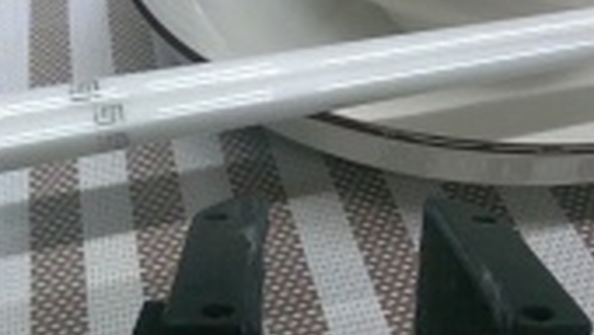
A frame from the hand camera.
Find the depth of the spot at pixel (518,43). Measure in mm.
=> 148 mm
Find the depth of the spot at pixel (134,92). Measure in mm.
=> 133 mm
I want to know how far the spot at pixel (393,12) is from the camera. Measure in mm.
=> 170 mm
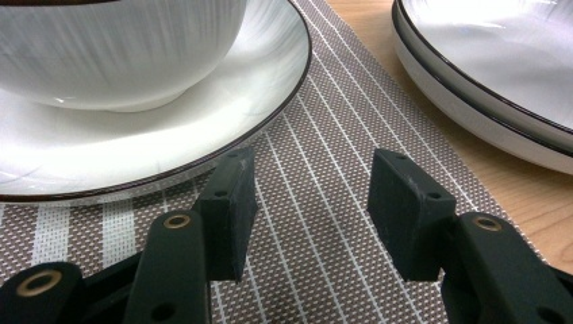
Find the depth of the spot at pixel (411,232). Measure in mm.
=> 72 mm
Find the depth of the spot at pixel (430,254). Measure in mm.
=> 72 mm
I want to know how far the spot at pixel (400,105) is from the camera. Measure in mm.
=> 166 mm
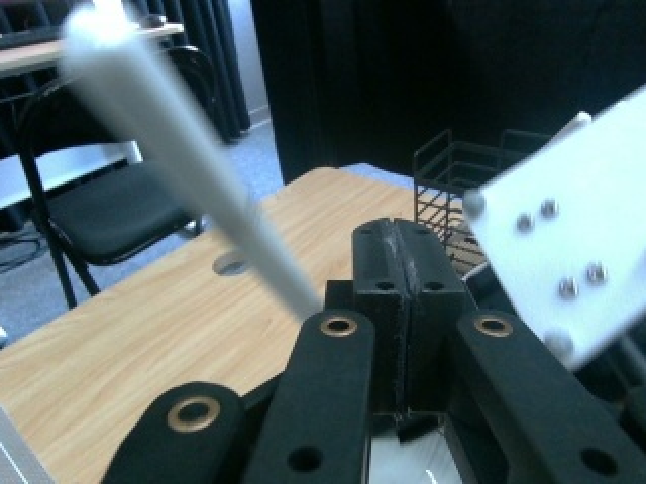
Find the depth of the spot at pixel (267,37). Measure in mm.
=> 1343 mm
Find the depth of the spot at pixel (354,142). Measure in mm.
=> 1666 mm
I want to know how far the spot at pixel (91,406) is from the camera. Measure in mm.
=> 363 mm
